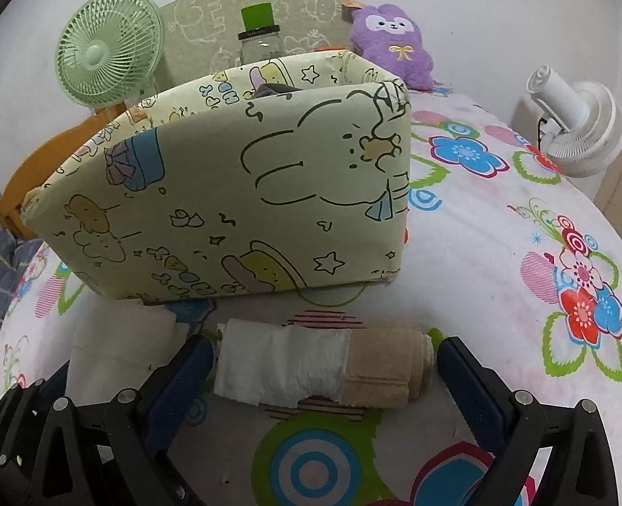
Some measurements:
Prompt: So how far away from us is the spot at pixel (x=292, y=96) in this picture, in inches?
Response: 2.7 in.

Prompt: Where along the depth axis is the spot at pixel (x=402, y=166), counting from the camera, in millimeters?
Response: 86 mm.

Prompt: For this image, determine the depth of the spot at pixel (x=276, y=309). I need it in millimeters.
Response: 138 mm.

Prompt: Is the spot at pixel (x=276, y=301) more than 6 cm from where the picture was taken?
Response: Yes.

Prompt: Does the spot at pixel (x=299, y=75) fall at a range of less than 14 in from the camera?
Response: Yes.

